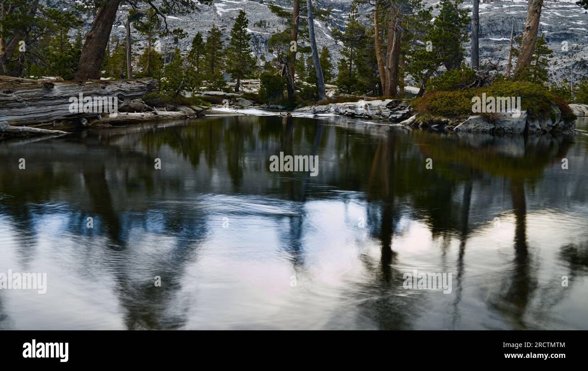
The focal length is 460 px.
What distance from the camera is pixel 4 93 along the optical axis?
16688 mm

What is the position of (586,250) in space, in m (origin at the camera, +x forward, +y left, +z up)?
(5.65, -3.59, -0.79)

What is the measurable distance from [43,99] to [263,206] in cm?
1465

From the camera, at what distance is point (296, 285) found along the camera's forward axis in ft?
14.8

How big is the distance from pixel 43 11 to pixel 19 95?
11265mm

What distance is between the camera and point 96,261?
198 inches

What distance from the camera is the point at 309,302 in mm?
4141

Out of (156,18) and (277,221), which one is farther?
(156,18)

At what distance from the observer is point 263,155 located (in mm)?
13828

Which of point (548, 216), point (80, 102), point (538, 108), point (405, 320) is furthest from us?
point (538, 108)

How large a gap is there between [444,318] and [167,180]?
717 centimetres

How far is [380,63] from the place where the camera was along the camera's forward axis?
39.5m

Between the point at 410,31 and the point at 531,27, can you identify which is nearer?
the point at 531,27

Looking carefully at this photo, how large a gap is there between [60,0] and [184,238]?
32.4 metres

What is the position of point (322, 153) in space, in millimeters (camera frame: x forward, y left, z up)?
(14227, -886, 976)

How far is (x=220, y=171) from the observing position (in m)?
10.9

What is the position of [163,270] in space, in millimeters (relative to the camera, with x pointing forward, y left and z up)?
(4797, 1352, -889)

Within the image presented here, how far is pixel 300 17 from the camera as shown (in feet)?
149

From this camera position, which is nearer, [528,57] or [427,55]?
[528,57]

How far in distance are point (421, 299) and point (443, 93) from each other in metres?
24.8

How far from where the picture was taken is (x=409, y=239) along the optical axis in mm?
6020

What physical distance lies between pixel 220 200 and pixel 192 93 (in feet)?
93.9

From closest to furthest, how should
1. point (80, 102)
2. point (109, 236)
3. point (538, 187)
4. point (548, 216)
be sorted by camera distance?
point (109, 236)
point (548, 216)
point (538, 187)
point (80, 102)
